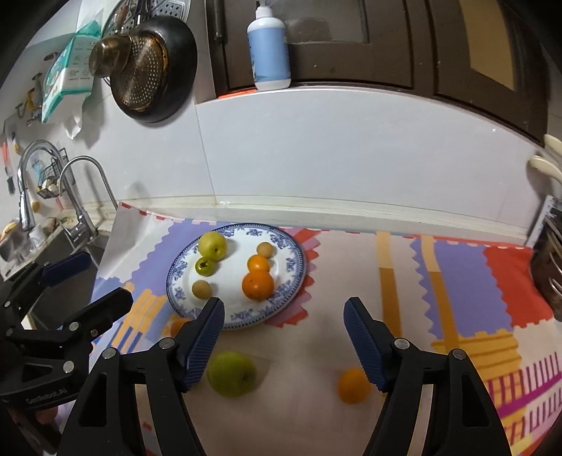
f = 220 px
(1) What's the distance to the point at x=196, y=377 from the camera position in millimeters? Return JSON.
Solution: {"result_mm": 67}
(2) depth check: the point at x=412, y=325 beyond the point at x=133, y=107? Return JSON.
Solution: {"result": false}
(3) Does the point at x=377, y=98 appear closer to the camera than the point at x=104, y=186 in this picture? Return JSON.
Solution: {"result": true}
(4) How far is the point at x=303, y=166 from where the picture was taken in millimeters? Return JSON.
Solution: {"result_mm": 333}
